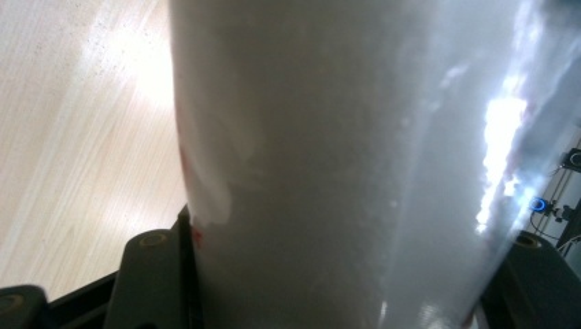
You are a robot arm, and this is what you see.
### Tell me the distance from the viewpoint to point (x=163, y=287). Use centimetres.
6.1 cm

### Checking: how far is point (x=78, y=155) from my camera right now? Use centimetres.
23.6 cm

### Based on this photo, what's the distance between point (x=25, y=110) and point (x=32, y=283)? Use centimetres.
16.6 cm

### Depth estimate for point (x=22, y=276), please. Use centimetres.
23.5 cm

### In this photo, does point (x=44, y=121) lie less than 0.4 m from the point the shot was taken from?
yes

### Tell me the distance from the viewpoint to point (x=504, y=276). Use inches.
2.5 in

